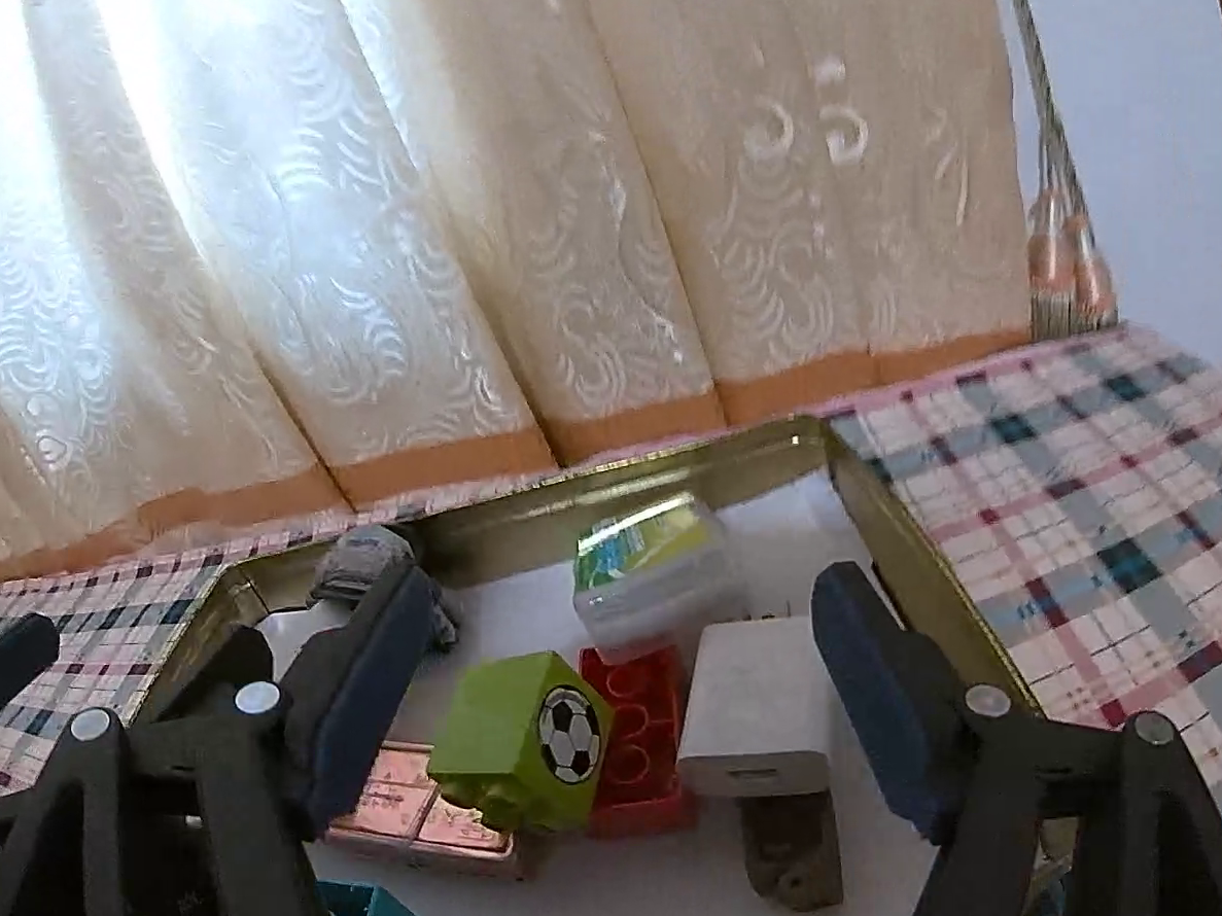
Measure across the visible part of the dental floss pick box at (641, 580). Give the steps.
Physical span ≈ 5.0 cm
Edges: (574, 605), (730, 548)
Span in the image = √((730 − 574)² + (605 − 548)²) = 166 px
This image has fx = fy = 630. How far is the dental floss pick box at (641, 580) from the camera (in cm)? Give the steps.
Distance = focal length × physical span ÷ span in the image = 630 × 5.0 ÷ 166 = 19.0 cm
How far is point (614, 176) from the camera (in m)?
0.29
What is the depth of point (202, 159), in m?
0.28
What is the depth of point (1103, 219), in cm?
33.9
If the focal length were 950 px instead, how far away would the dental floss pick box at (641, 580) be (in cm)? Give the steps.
Distance = focal length × physical span ÷ span in the image = 950 × 5.0 ÷ 166 = 28.6 cm
